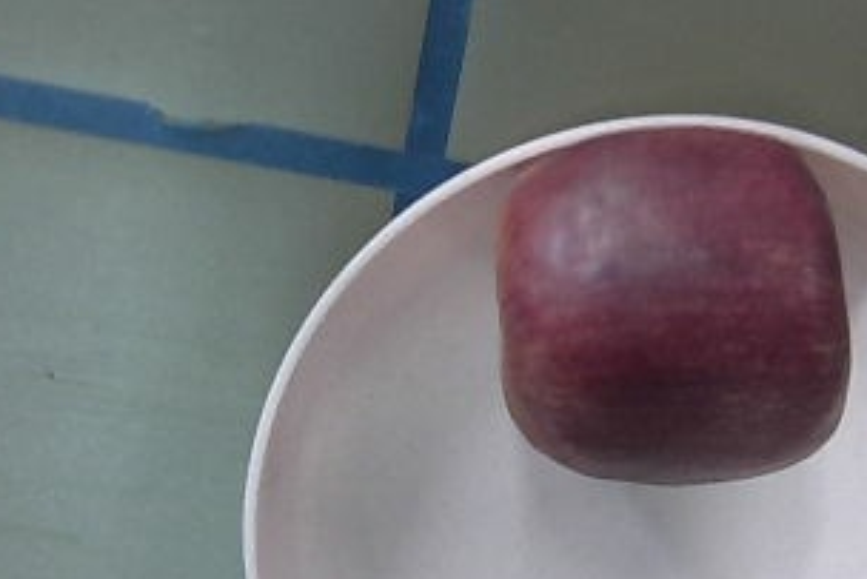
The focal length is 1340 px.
(1) If you covered the half of the photo that does show the apple, which half would stay visible, right or left?
Solution: left
(2) If this photo were rotated a quarter turn anticlockwise, which part would the apple end up in, bottom or top?
Solution: top
